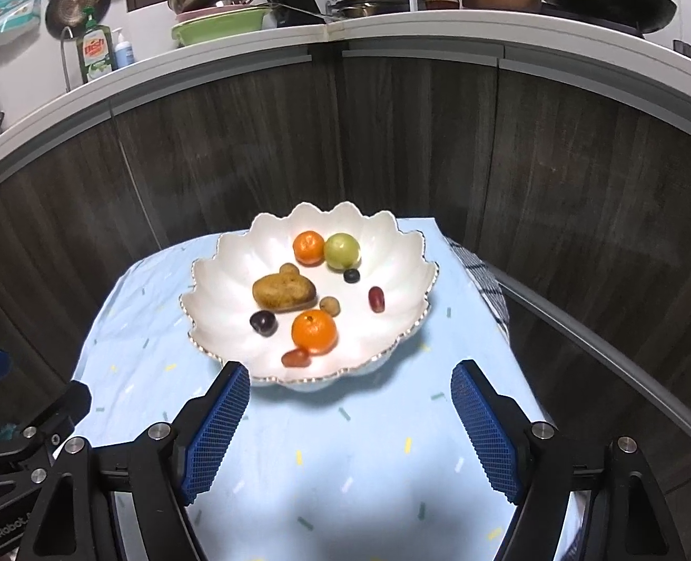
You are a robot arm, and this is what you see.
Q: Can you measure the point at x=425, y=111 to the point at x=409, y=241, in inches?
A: 9.3
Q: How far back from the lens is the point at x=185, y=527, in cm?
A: 4.6
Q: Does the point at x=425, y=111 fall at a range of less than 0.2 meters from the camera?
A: No
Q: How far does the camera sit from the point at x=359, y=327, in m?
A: 0.363
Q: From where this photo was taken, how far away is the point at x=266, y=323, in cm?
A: 35.2
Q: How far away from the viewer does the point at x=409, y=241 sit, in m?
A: 0.390
